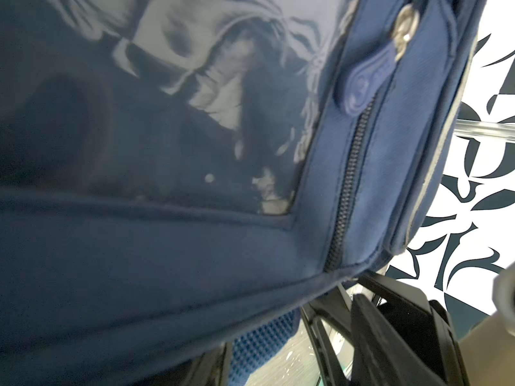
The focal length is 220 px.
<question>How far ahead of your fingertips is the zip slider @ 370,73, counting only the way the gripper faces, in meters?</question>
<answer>0.012 m.</answer>
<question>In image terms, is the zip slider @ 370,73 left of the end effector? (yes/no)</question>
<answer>No.</answer>
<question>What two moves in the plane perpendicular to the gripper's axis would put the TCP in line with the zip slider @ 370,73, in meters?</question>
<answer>0.025 m to the right / 0.087 m up.</answer>
